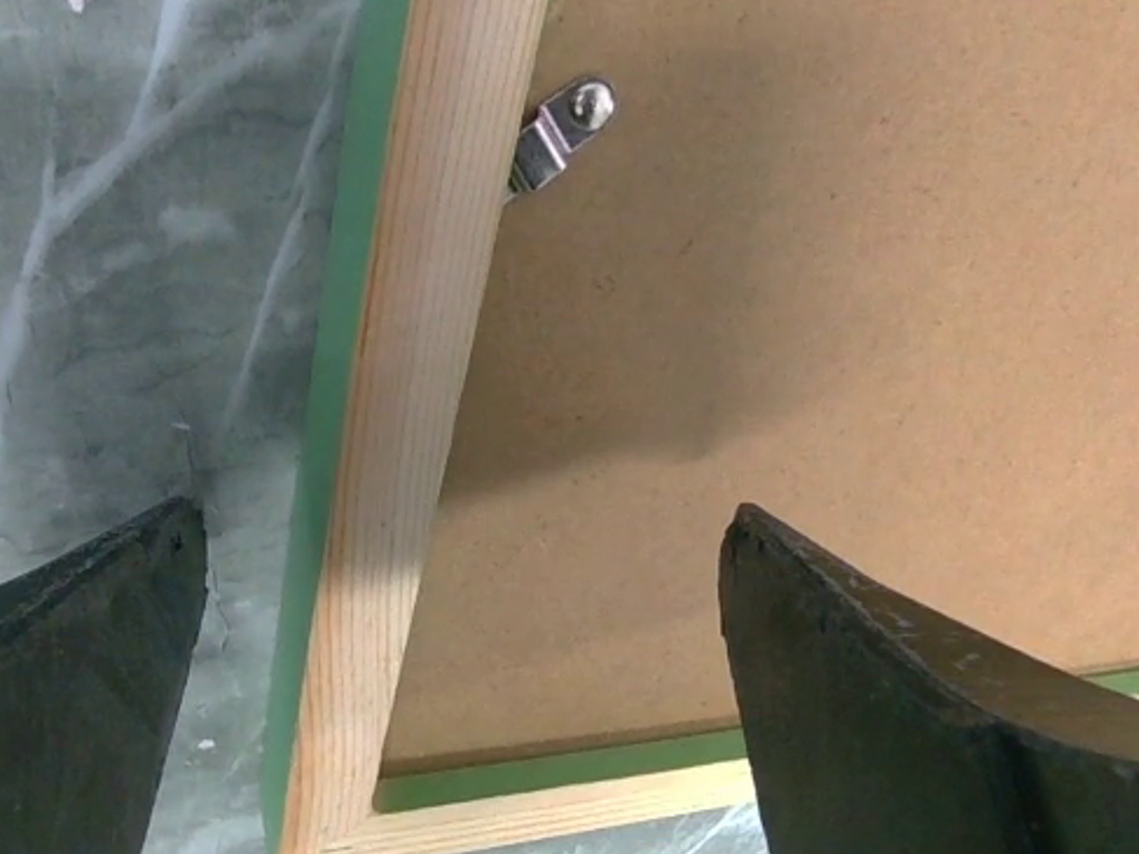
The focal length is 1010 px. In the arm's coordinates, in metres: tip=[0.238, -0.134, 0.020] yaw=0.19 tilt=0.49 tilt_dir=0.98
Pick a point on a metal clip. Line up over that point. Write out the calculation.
Metal clip: pixel (574, 111)
Going straight down, the gripper lands at: (440, 483)
Gap right in the picture ~ 0.019 m
Gap up in the picture ~ 0.056 m
Picture right, in the arm's axes = (cos(yaw), sin(yaw)) = (cos(0.19), sin(0.19)) = (0.982, 0.189)
Picture up, in the arm's axes = (-sin(yaw), cos(yaw)) = (-0.189, 0.982)
Move = gap right * picture right + gap up * picture up = 0.019 * (0.982, 0.189) + 0.056 * (-0.189, 0.982) = (0.008, 0.059) m
New position = tip + move = (0.238, -0.134) + (0.008, 0.059) = (0.246, -0.075) m
Length of the move = sqrt(0.008**2 + 0.059**2) = 0.060 m
Lined up already (within 0.02 m)? 0.060 >= 0.02, so no
